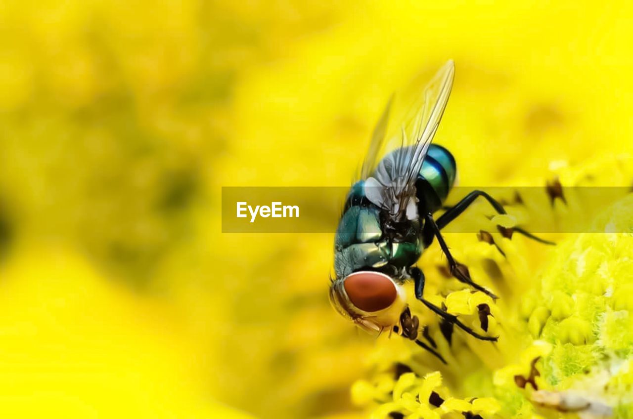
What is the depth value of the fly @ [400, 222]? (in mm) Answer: The camera is 63 mm from the fly @ [400, 222].
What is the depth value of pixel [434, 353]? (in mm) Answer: The camera is 67 mm from pixel [434, 353].
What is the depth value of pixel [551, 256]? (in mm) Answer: The camera is 66 mm from pixel [551, 256].
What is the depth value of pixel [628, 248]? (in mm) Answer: The camera is 62 mm from pixel [628, 248].
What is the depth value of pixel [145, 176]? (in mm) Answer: The camera is 77 mm from pixel [145, 176].
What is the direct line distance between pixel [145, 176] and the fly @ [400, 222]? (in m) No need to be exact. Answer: It's about 0.02 m.
